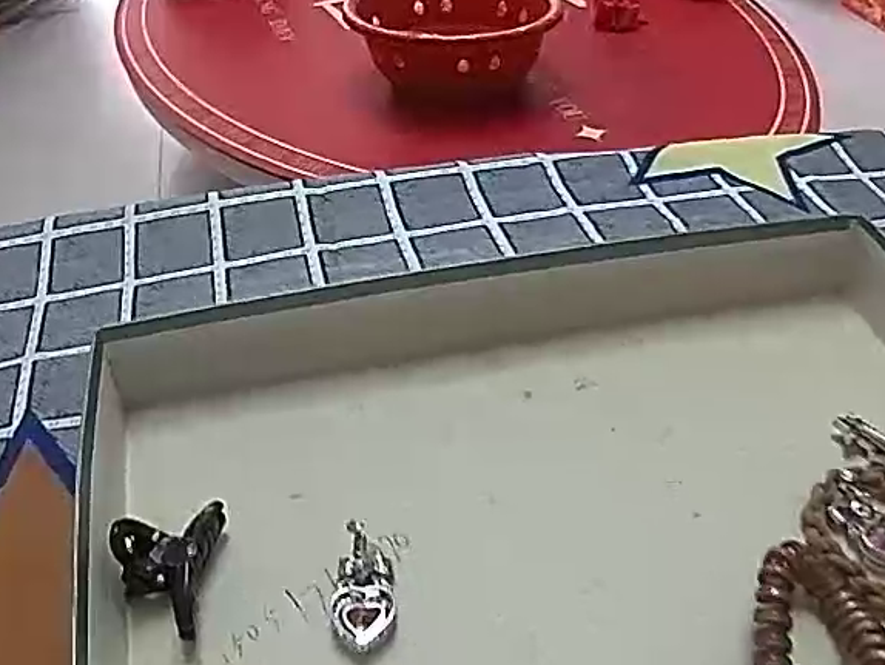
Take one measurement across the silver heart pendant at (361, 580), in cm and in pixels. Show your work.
Physical span ≈ 3.8 cm
Edge pixels: (361, 522), (361, 658)
Span in pixels = 658 - 522 = 136 px
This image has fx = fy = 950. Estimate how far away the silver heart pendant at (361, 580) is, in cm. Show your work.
Depth = focal length * physical span / span in pixels = 950 * 3.8 / 136 = 26.5 cm
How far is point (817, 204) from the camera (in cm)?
39.7
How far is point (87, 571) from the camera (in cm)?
24.2
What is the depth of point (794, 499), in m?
0.273
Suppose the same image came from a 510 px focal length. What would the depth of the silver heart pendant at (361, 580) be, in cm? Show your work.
Depth = focal length * physical span / span in pixels = 510 * 3.8 / 136 = 14.2 cm
